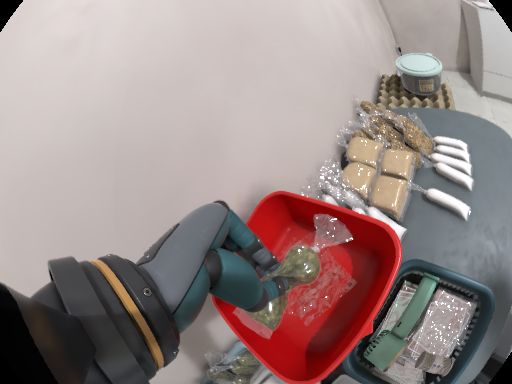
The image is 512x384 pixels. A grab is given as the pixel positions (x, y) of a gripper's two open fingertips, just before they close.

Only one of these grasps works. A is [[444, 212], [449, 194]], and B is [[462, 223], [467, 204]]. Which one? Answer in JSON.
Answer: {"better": "A", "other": "slips"}

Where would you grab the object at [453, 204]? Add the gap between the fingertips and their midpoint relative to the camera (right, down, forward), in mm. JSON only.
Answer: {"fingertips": [[439, 214], [453, 192]], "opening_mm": 70, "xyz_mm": [419, 25, 240]}

